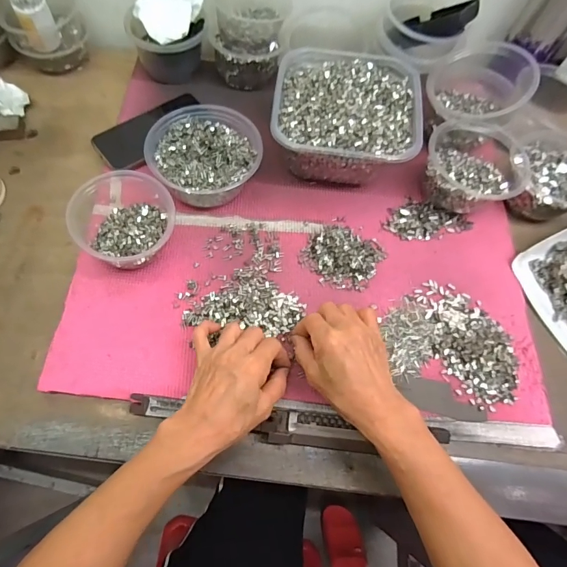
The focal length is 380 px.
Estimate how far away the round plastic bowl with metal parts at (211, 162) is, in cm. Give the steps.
Edges: (144, 156), (263, 156)
Physical size ≈ 15.0 cm
Size in pixels = 263 - 144 = 119 px
Distance from the camera = focal length · physical size / size in pixels = 380 · 15.0 / 119 = 47.9 cm
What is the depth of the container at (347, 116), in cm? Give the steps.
Edges: (270, 118), (422, 118)
Physical size ≈ 19.8 cm
Size in pixels = 422 - 270 = 152 px
Distance from the camera = focal length · physical size / size in pixels = 380 · 19.8 / 152 = 49.5 cm
